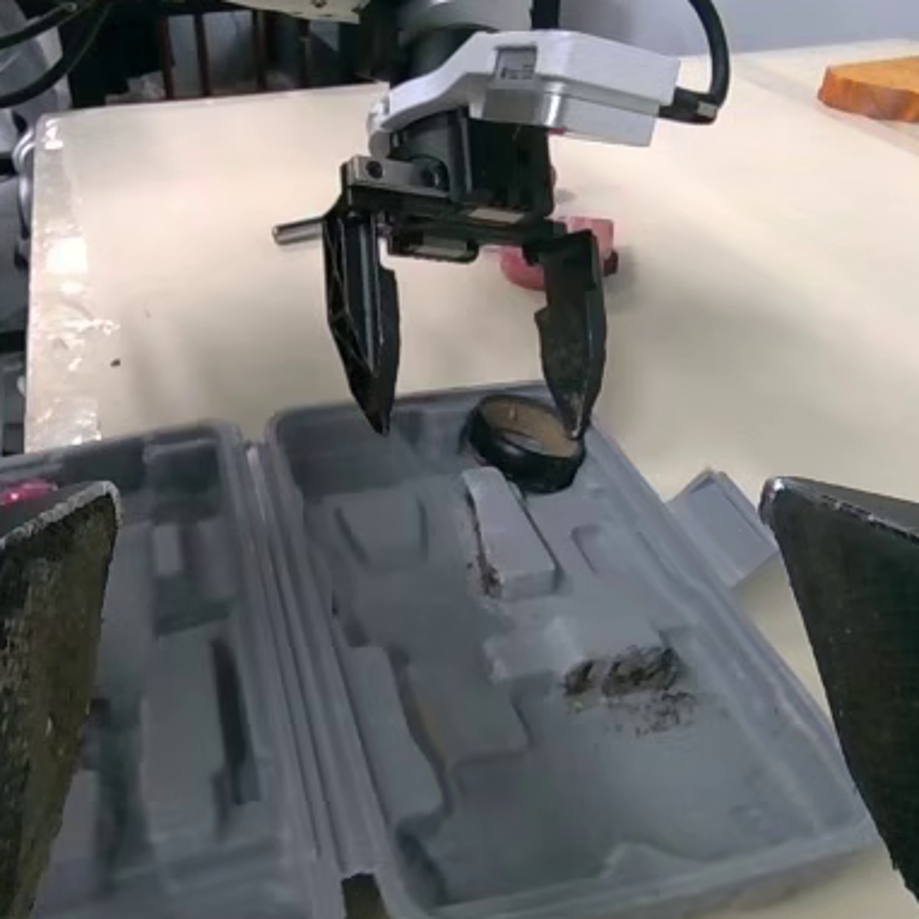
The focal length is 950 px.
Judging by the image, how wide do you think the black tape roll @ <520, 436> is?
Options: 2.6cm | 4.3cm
4.3cm
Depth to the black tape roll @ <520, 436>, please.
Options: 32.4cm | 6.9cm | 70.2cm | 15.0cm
32.4cm
